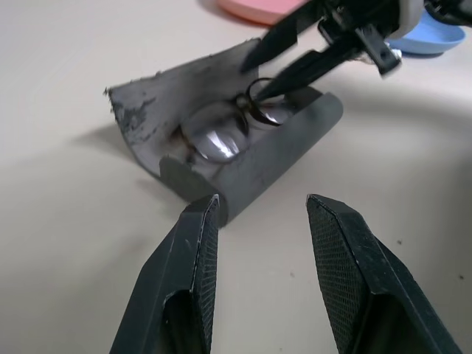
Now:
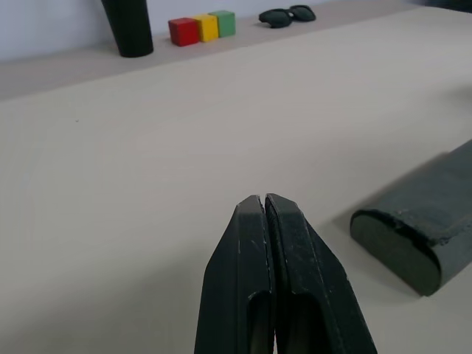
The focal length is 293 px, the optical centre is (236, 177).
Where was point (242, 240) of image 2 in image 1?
on the gripper
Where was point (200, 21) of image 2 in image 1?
out of view
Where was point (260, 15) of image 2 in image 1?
out of view
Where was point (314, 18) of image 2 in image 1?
out of view
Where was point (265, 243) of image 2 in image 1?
on the gripper
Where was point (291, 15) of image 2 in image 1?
out of view
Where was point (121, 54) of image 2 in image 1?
out of view
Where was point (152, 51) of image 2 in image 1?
out of view
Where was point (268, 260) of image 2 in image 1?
on the gripper
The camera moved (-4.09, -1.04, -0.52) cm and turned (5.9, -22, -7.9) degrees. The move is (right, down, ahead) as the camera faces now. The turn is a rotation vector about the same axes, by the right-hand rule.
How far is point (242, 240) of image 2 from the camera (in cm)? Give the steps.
Same point in image 1: it moves with the camera, so can't triangulate
Depth: about 7.0 cm
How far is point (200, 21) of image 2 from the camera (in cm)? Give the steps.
Same point in image 1: out of view, so can't triangulate
Depth: about 54.1 cm
